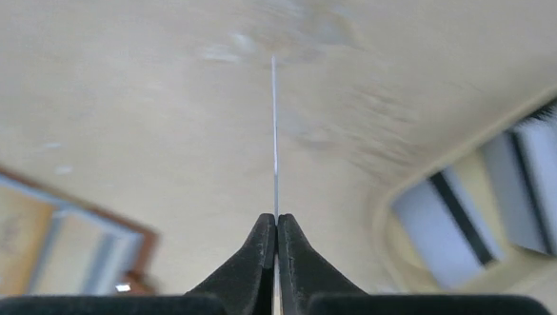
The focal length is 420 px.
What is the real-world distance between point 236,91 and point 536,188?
0.217 metres

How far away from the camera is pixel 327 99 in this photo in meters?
0.318

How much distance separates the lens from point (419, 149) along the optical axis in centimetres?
31.4

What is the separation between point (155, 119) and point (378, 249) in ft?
0.656

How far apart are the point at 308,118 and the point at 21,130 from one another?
22.9cm

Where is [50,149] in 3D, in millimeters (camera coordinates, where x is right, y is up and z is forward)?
(-181, 6, 328)

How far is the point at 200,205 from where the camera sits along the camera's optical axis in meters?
0.322

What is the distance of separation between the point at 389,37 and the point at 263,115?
0.367 ft

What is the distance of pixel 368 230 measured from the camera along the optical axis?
31.5 centimetres

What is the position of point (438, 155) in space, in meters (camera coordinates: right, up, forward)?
(0.120, 0.001, 0.310)

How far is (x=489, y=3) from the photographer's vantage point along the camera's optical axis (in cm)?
31.2

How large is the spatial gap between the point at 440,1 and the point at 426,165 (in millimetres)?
123

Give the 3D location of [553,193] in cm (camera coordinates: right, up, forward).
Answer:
(17.1, -2.3, 25.3)

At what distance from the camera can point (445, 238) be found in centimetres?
30.8

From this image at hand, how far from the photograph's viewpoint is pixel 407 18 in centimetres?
31.5

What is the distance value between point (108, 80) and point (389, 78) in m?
0.218

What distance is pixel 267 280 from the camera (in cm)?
8.6

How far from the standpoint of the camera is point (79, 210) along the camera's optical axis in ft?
1.065

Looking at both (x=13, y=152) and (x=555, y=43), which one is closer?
(x=555, y=43)

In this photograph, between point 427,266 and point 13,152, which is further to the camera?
point 13,152
